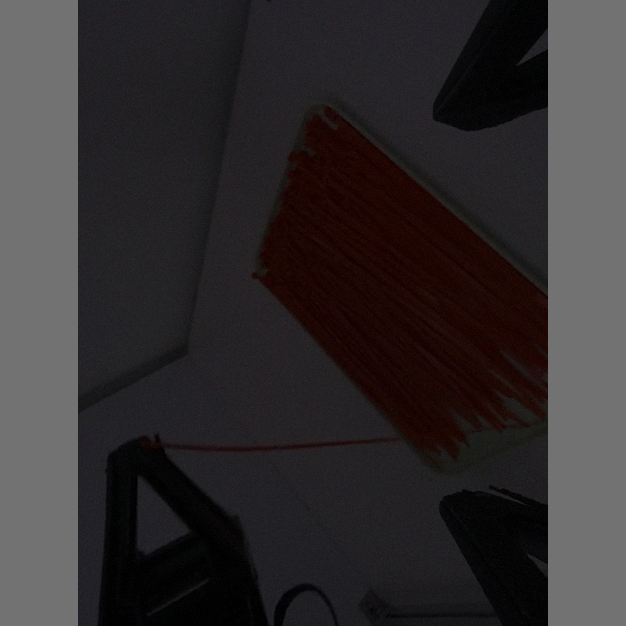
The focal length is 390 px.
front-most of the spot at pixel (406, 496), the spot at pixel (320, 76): spot at pixel (320, 76)
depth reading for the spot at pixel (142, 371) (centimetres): 84
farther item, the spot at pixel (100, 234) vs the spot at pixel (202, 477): spot at pixel (202, 477)
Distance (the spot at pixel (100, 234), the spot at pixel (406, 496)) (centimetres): 55
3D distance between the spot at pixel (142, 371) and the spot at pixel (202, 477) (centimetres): 27
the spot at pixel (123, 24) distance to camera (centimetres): 35
